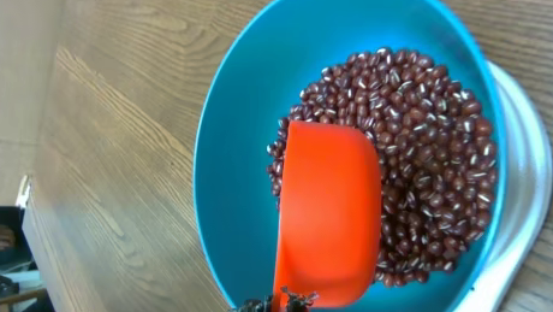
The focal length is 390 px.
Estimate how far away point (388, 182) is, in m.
0.195
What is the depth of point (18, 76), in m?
0.766
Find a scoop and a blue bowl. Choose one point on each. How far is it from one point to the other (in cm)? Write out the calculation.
Scoop: at (331, 172), depth ≈ 11.7 cm
Blue bowl: at (352, 11), depth ≈ 18.4 cm
Offset in the image plane ≈ 7.9 cm
Depth offset = 18.4 − 11.7 = 6.7 cm
Straight-line distance = √(offset in the image plane² + depth offset²) = √(7.9² + 6.7²) = 10.4 cm
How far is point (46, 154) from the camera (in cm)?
77.9
